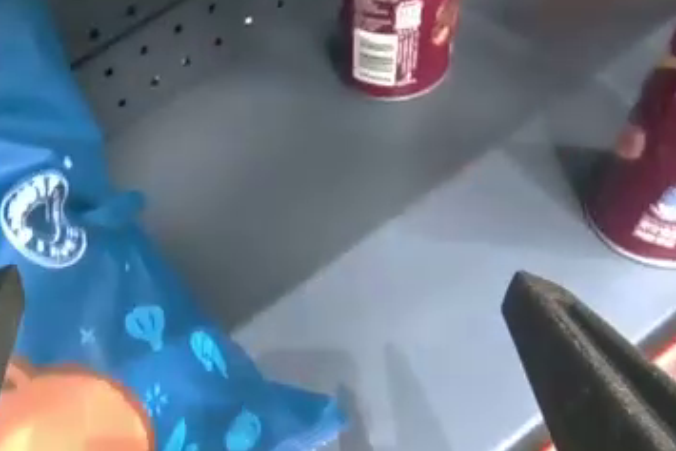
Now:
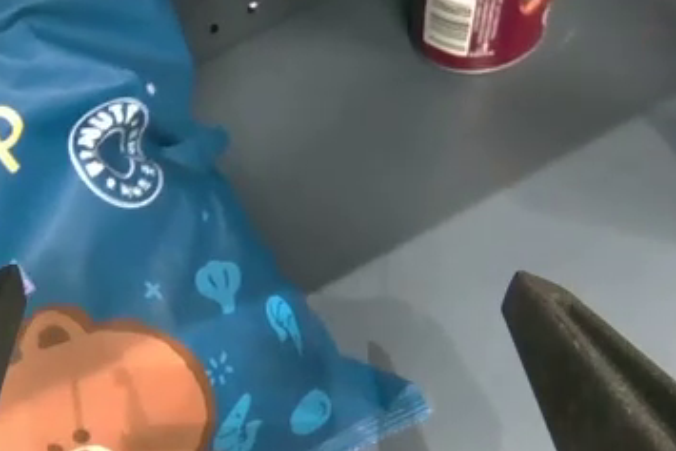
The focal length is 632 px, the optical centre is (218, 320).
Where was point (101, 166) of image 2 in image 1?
[31, 233]
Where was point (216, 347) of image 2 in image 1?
[149, 381]
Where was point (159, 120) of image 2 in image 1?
[78, 190]
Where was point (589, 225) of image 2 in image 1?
[466, 243]
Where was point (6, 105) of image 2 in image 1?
out of view
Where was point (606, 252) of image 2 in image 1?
[483, 264]
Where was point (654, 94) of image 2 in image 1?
[503, 128]
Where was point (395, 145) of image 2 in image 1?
[294, 191]
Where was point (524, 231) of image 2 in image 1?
[413, 254]
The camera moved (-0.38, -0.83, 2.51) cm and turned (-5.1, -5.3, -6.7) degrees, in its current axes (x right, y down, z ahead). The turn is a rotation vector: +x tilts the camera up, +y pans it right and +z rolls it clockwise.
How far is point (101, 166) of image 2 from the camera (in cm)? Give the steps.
In image 1: (31, 233)
Lens distortion: small
Without the rotation = (31, 233) rotated by (5.1, 5.3, 6.7) degrees = (105, 160)
Shift in y = 160 - 166 = -6 px, too small to triangulate
Depth by eye ≈ 17.2 cm
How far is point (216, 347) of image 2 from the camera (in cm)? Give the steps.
In image 1: (149, 381)
Lens distortion: small
Without the rotation = (149, 381) rotated by (5.1, 5.3, 6.7) degrees = (205, 319)
Shift in y = 319 - 347 = -28 px
Pixels from centre = 319 - 320 = -1 px
Depth = (focal length × move down - pixels from centre × move ahead) / shift = (632 × (-0.83) - (-1) × 2.51) / (-28) = (-524.56 - (-2.51)) / (-28) = -522.05 / (-28) = 18.6 cm
